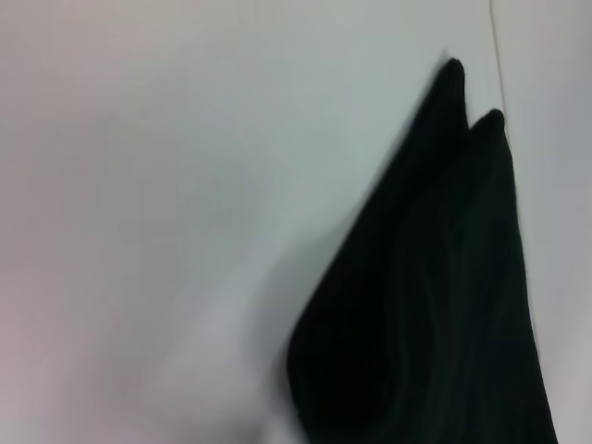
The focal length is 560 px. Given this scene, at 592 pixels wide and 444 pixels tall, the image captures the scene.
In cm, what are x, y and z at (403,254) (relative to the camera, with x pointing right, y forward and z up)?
(5.2, 25.9, -1.4)

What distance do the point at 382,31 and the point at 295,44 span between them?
0.208ft

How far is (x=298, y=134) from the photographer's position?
0.663 ft

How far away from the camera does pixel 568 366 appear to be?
65.3 cm

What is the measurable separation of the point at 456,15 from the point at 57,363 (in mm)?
260

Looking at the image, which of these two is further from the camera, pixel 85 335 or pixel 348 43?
pixel 348 43

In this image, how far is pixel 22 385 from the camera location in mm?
136

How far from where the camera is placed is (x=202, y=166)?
0.168 m

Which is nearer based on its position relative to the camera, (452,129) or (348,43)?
(348,43)

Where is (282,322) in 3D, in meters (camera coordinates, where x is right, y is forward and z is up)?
(-0.003, 0.210, -0.036)

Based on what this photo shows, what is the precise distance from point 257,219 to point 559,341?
514 millimetres

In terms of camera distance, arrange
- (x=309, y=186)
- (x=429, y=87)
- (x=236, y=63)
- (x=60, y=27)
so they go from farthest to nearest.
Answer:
1. (x=429, y=87)
2. (x=309, y=186)
3. (x=236, y=63)
4. (x=60, y=27)

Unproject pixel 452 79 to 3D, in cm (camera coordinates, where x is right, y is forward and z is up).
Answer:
(8.5, 29.5, 7.6)

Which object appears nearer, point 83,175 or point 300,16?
point 83,175

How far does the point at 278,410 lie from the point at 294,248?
62 millimetres

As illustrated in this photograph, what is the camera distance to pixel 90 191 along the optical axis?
0.143 m

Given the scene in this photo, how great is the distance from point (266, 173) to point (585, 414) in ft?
2.600

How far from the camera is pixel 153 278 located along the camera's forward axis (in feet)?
0.526

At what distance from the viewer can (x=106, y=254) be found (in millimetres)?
149

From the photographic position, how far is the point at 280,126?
0.636ft

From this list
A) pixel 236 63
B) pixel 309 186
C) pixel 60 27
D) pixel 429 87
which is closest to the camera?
pixel 60 27

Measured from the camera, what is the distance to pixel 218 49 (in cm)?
16.6

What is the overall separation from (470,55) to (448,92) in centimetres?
4.5
